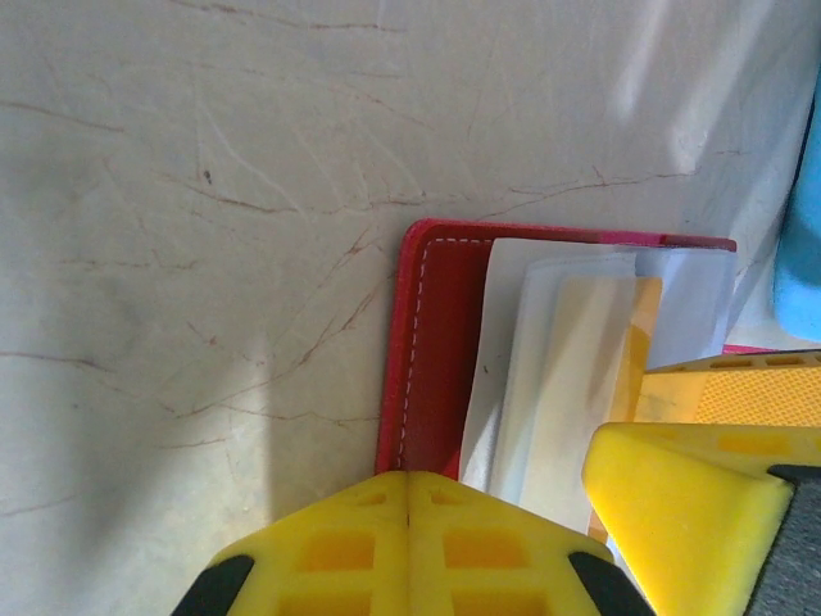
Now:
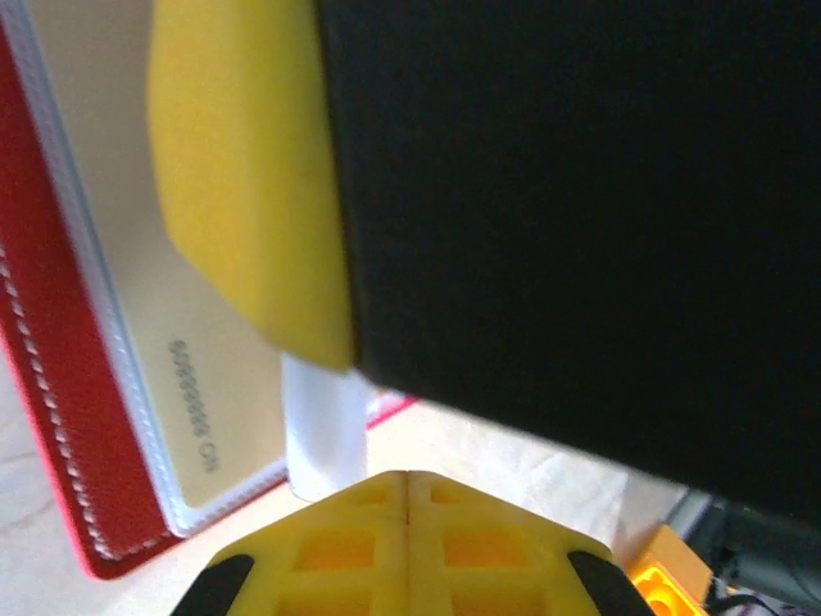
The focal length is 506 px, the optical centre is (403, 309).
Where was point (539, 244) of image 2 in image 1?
out of view
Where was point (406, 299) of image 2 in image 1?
out of view
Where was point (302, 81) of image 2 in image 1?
out of view
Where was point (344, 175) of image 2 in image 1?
out of view
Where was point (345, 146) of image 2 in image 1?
out of view
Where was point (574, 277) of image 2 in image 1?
out of view
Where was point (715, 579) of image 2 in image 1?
out of view
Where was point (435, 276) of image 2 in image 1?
out of view
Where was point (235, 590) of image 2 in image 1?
on the gripper
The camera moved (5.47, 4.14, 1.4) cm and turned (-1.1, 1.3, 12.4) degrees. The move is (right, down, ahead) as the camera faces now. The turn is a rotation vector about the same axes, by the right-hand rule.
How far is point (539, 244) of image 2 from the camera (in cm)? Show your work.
In image 1: out of view, so can't triangulate
Estimated depth ≈ 2.1 cm
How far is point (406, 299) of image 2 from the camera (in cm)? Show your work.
In image 1: out of view, so can't triangulate
Estimated depth ≈ 2.4 cm
